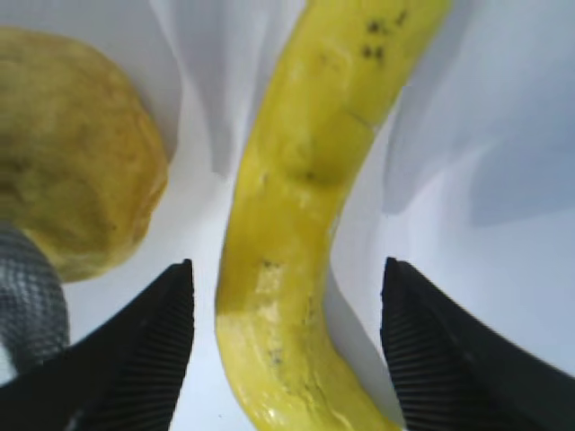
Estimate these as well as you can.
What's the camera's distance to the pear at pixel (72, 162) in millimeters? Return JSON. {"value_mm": 112}
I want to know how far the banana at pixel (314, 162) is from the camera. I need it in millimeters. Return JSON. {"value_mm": 106}
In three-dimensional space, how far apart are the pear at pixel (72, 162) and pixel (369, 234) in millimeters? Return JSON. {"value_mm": 90}
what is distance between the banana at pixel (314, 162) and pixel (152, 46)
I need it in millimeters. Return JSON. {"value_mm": 73}
